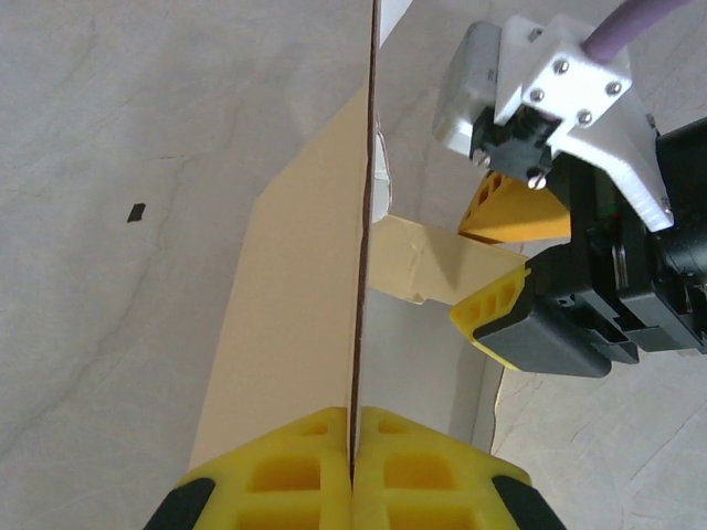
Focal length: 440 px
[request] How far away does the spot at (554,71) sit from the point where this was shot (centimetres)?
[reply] 11.1 cm
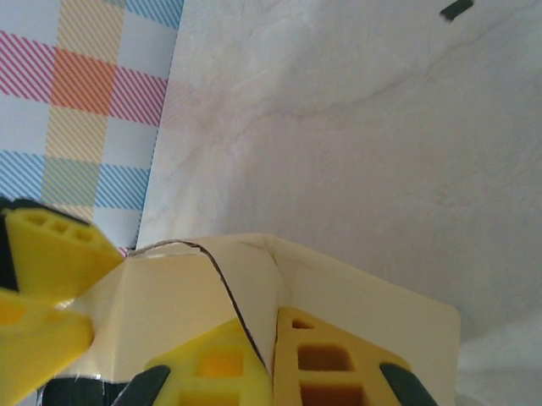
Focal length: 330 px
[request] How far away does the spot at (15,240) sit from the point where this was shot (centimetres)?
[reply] 16.5 cm
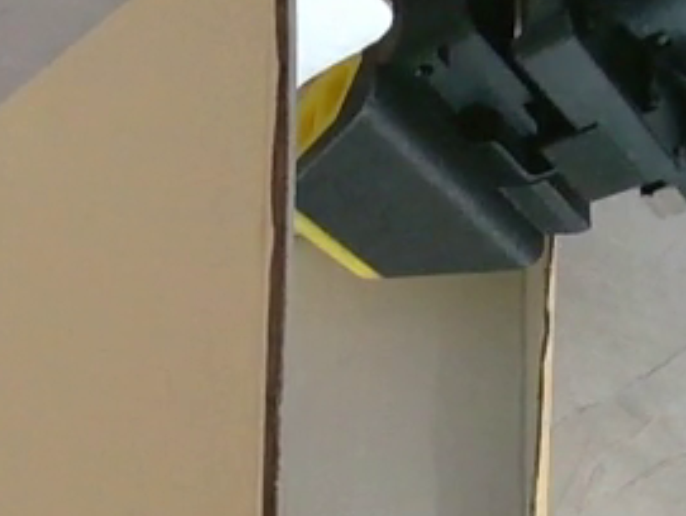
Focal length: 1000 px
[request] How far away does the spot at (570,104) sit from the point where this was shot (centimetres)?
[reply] 17.1 cm
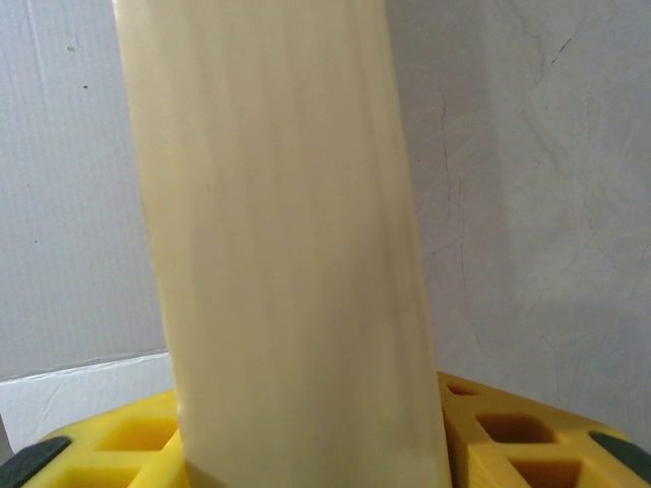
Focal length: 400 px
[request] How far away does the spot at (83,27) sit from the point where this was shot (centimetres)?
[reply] 19.0 cm
